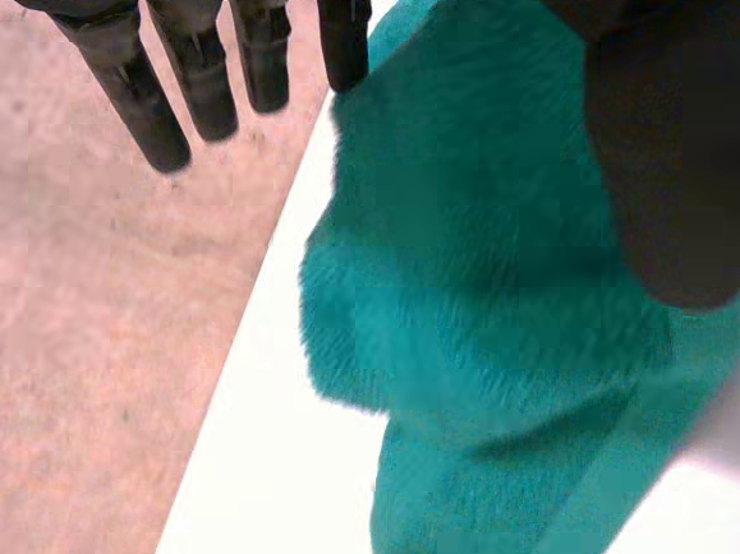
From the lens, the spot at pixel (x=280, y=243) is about 27 inches away.
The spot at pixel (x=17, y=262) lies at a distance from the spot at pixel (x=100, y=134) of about 7 inches.
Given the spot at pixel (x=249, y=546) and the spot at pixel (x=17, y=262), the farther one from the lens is the spot at pixel (x=17, y=262).
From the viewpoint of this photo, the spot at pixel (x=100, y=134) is 25 inches away.
